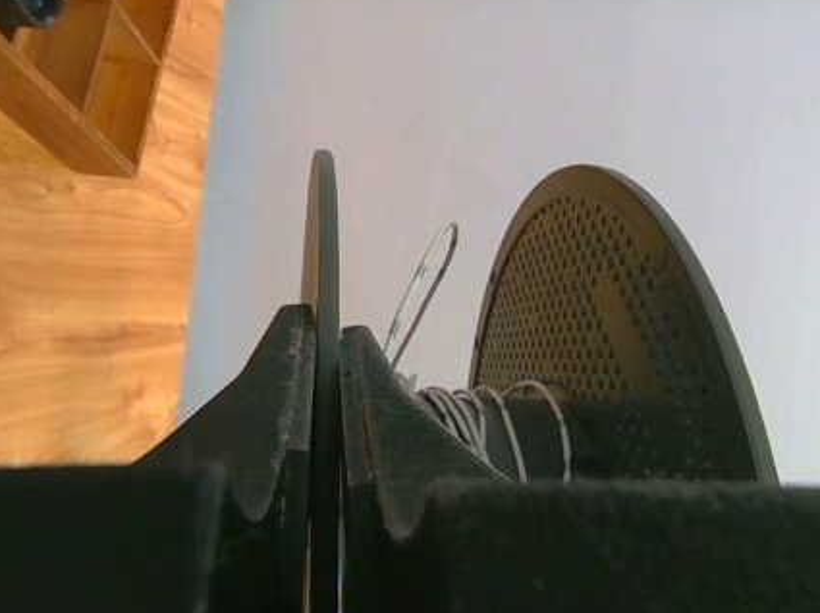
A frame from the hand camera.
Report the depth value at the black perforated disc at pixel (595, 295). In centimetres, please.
19.4
